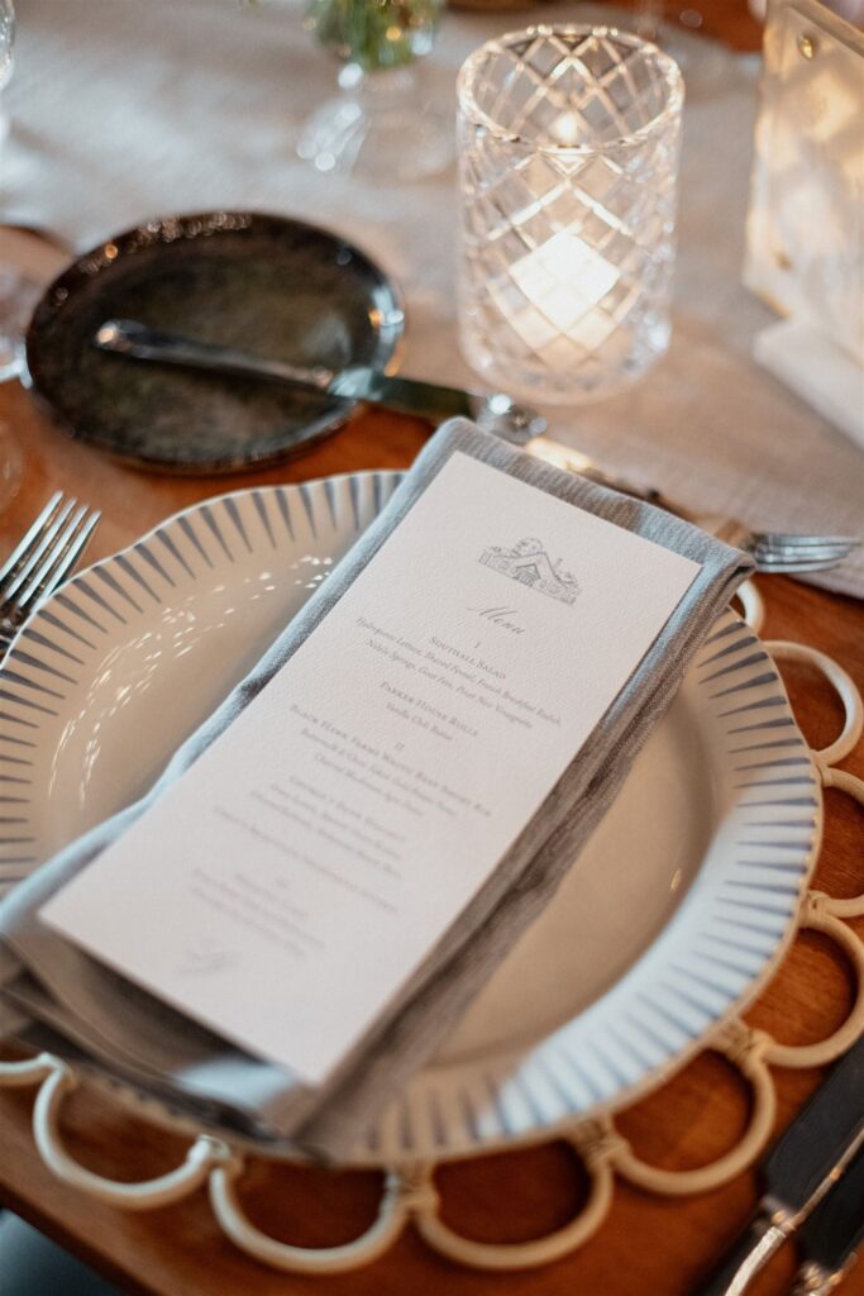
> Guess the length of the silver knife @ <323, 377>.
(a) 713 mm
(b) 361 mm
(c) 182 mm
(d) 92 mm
c
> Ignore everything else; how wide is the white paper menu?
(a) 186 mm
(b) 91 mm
b
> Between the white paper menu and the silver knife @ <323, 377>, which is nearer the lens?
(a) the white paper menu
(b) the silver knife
a
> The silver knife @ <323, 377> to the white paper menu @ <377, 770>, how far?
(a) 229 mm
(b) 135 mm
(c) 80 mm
a
